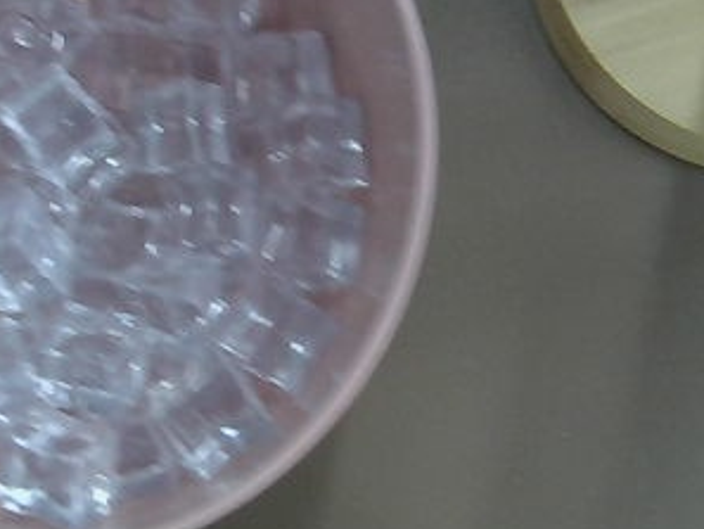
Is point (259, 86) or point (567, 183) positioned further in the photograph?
point (567, 183)

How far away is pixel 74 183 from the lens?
0.33 m

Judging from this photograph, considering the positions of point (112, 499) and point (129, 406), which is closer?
point (112, 499)

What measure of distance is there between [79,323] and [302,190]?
7.8 cm

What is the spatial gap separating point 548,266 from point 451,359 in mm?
43

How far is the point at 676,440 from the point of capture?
353 mm

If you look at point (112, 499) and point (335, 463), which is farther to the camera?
point (335, 463)

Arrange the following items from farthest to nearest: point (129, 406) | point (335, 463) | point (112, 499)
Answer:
point (335, 463) → point (129, 406) → point (112, 499)

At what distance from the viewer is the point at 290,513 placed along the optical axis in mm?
347

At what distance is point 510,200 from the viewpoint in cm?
36.1

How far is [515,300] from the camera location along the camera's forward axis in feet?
1.17

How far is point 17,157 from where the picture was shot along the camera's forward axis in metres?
0.33

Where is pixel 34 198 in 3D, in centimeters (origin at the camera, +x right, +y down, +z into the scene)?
(-9.6, -2.0, 32.5)

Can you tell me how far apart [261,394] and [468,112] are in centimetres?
12.0

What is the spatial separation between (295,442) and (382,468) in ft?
0.27

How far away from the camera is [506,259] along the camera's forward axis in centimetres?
35.8

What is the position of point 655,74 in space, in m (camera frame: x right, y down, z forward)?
(0.093, -0.059, 0.356)

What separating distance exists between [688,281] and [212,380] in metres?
0.15

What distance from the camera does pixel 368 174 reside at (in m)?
0.31

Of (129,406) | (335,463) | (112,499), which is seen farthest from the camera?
(335,463)

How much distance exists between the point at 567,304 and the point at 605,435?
4.2cm

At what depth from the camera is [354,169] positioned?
0.31 m

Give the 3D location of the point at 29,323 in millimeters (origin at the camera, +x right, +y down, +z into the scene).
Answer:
(-97, 18, 321)
